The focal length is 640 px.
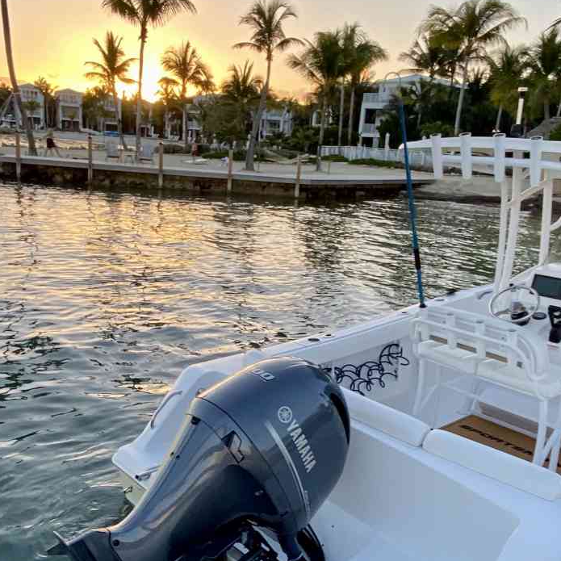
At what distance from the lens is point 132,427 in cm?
598

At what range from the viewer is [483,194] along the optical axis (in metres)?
32.3

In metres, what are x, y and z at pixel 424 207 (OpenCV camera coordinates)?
(6.27, -3.07, 28.57)

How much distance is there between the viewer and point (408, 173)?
4.14 m

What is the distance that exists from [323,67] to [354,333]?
1439 inches

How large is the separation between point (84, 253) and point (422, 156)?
11.2 metres

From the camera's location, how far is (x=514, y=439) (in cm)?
482

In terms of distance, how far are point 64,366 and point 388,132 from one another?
156 feet

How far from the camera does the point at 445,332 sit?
4.02m

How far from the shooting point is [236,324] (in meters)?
9.88

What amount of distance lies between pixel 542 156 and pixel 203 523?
337cm

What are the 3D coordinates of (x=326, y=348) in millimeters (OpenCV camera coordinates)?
(339, 522, 4771)

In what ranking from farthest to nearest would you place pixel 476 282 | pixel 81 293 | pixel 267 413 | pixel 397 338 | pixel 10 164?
pixel 10 164 > pixel 476 282 > pixel 81 293 > pixel 397 338 > pixel 267 413

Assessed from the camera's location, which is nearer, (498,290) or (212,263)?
(498,290)

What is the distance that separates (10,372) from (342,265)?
31.7 ft

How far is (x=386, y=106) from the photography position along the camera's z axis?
191 ft

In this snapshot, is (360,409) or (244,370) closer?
(244,370)

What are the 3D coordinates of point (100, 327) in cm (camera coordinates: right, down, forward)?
(-265, 71, 919)

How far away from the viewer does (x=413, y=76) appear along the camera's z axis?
155 feet

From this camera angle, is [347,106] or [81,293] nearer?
[81,293]

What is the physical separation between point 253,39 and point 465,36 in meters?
13.4

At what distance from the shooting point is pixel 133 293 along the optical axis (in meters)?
11.3

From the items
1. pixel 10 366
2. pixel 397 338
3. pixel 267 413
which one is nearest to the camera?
pixel 267 413
